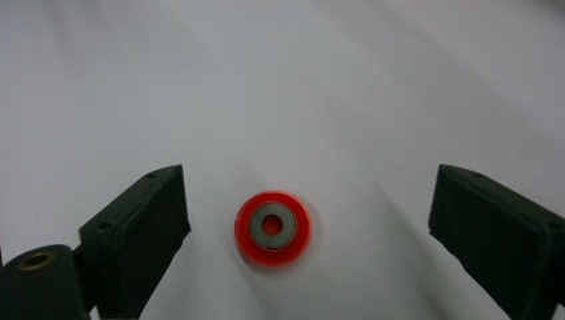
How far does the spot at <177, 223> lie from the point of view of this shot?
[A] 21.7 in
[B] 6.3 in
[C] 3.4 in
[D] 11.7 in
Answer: C
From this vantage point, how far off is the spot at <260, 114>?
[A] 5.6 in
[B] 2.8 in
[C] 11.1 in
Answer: A
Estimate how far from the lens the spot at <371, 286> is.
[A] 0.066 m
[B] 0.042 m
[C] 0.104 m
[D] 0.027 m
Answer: C
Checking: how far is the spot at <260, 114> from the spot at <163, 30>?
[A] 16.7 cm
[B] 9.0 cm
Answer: B
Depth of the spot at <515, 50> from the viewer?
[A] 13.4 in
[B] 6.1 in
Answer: B
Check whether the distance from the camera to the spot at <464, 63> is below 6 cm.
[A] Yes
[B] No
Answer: B
